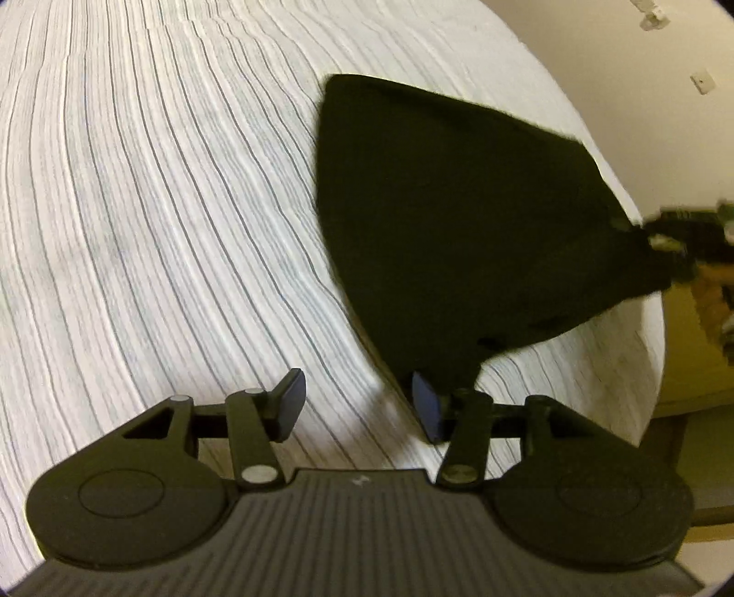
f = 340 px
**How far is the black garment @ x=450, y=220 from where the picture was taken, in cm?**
23.6 cm

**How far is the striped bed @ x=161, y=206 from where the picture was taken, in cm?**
17.6 cm

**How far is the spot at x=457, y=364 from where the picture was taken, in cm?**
20.5 cm

